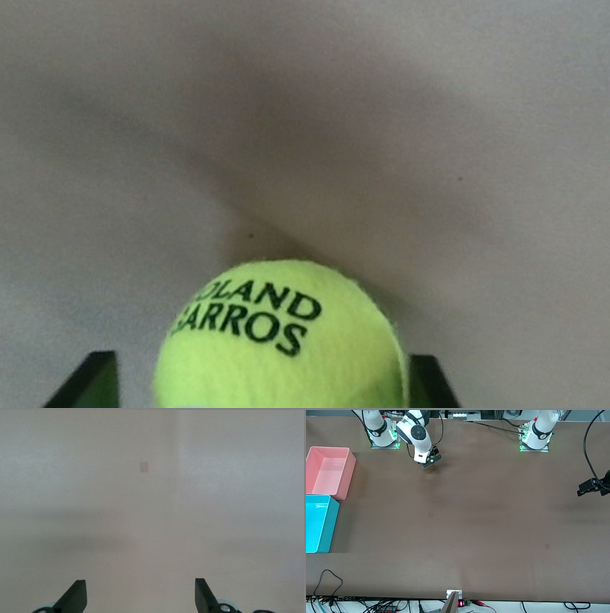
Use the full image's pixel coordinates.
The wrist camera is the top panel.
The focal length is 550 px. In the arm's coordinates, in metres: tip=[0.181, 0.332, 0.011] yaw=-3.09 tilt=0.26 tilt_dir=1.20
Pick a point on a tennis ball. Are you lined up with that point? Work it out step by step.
Tennis ball: pixel (280, 383)
Where the gripper would land: (268, 372)
Error right in the picture ≈ 0.009 m
Error up in the picture ≈ 0.028 m
Picture right, in the arm's axes = (cos(yaw), sin(yaw)) = (cos(-3.09), sin(-3.09)) = (-0.999, -0.052)
Picture up, in the arm's axes = (-sin(yaw), cos(yaw)) = (0.052, -0.999)
Move = error right * picture right + error up * picture up = 0.009 * (-0.999, -0.052) + 0.028 * (0.052, -0.999) = (-0.008, -0.028) m
Target = tip + move = (0.181, 0.332) + (-0.008, -0.028) = (0.173, 0.304) m
Distance to move = sqrt((-0.008)^2 + (-0.028)^2) = 0.029 m
Lined up (within 0.02 m)? 0.029 >= 0.02, so no
